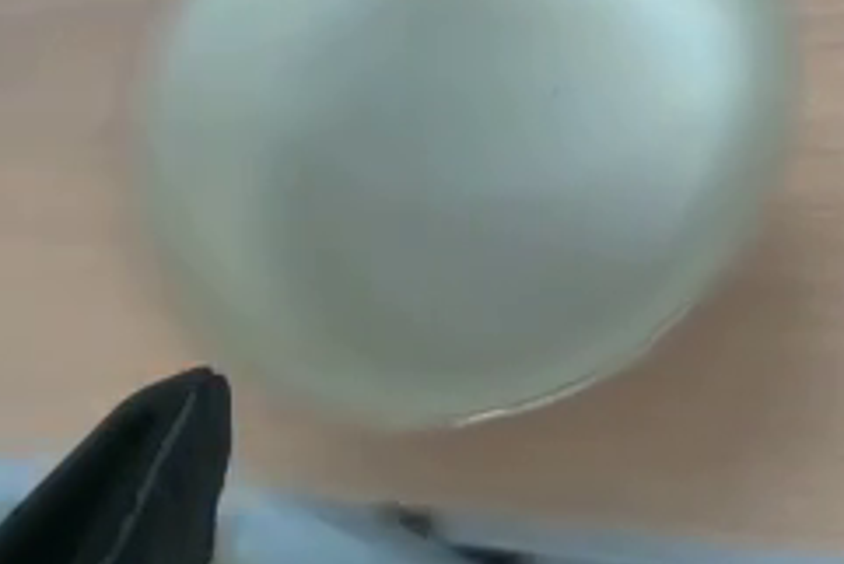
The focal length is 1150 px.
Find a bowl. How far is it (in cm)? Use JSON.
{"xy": [467, 99], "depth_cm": 23.9}
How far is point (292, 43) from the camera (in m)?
0.25
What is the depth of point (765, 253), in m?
0.21
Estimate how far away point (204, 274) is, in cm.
23.7
